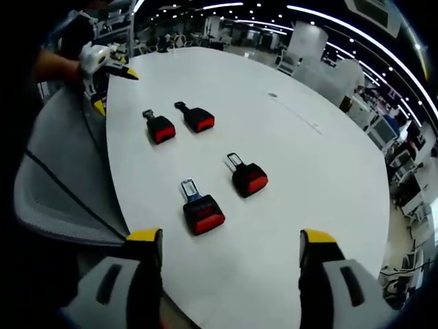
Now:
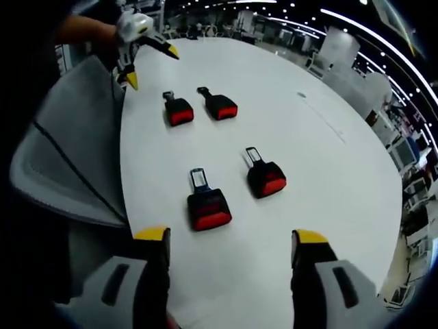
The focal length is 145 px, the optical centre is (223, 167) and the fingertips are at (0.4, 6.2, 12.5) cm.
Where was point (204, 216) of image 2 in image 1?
[200, 220]
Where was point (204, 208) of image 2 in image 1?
[199, 214]
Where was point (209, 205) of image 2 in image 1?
[203, 211]
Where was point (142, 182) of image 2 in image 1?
[138, 200]
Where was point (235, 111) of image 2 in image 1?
[212, 121]
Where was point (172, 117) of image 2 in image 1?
[155, 135]
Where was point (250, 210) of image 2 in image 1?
[239, 208]
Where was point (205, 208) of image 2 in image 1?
[200, 213]
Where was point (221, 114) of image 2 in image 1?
[200, 126]
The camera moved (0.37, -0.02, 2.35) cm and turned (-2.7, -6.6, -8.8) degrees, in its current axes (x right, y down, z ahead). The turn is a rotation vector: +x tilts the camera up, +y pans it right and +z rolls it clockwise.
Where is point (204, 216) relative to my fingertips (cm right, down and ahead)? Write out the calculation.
Match in image 1: (200, 220)
Lens distortion: small
Corrected for the turn = (200, 220) rotated by (2.7, 6.6, 8.8) degrees = (210, 209)
Parallax in y = 209 - 216 = -7 px, too small to triangulate
Depth: about 16.3 cm
Right of the camera: about -2.3 cm
Down from the camera: about 5.7 cm
From the fingertips = (right, down, depth) - fingertips = (-2.3, 5.7, 16.3) - (0.4, 6.2, 12.5) = (-2.7, -0.5, 3.8) cm
Between the fingers? no
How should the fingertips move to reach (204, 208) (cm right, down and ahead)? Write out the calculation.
Match in image 1: (199, 214)
Lens distortion: small
Corrected for the turn = (199, 214) rotated by (2.7, 6.6, 8.8) degrees = (210, 203)
Parallax in x = 210 - 204 = 6 px, too small to triangulate
Depth: about 16.7 cm
Right of the camera: about -2.3 cm
Down from the camera: about 4.9 cm
From the fingertips = (right, down, depth) - fingertips = (-2.3, 4.9, 16.7) - (0.4, 6.2, 12.5) = (-2.7, -1.3, 4.2) cm
Between the fingers? no
